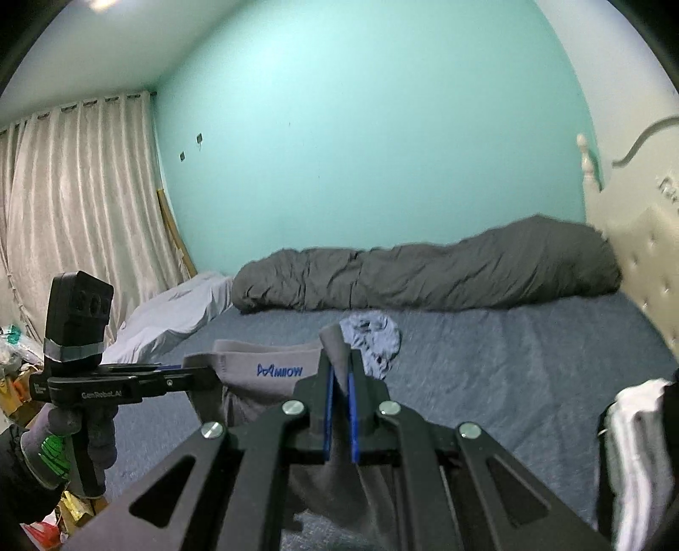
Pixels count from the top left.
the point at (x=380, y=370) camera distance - 70 cm
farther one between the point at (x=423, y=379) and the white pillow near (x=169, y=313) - the white pillow near (x=169, y=313)
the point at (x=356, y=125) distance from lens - 103 cm
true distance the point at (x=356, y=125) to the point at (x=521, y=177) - 77 cm
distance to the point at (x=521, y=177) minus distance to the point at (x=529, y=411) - 41 cm
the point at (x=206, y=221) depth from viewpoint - 168 cm
